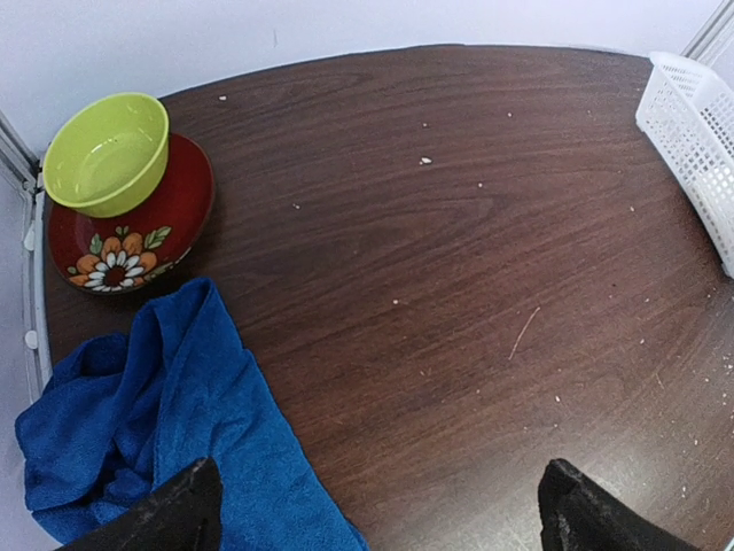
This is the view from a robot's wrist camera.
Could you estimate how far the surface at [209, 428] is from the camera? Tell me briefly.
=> It's 22.2cm away.
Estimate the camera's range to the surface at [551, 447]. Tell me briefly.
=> I'd estimate 26.2cm.
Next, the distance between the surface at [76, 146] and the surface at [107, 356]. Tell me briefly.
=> About 18.5cm apart.
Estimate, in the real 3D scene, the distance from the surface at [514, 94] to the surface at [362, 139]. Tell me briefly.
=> About 21.3cm apart.
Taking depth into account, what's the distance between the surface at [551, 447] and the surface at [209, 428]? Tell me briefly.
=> Close to 24.9cm.
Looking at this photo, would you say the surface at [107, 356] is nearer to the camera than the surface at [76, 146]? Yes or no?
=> Yes.
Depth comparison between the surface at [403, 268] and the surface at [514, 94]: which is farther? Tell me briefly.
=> The surface at [514, 94].
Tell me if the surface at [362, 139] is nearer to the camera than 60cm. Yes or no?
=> Yes.
